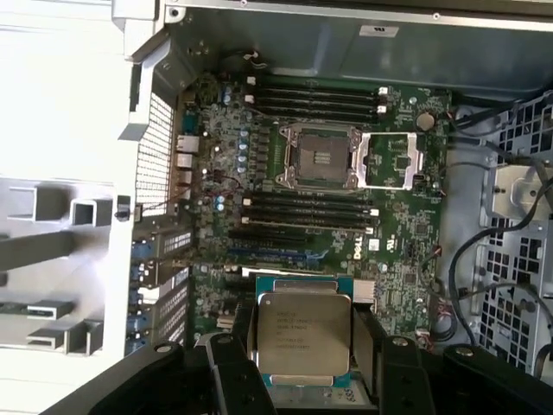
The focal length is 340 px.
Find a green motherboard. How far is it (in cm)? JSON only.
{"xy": [315, 181], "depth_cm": 39.5}
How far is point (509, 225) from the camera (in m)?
0.370
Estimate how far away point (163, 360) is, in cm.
9.6
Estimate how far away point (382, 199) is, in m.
0.396
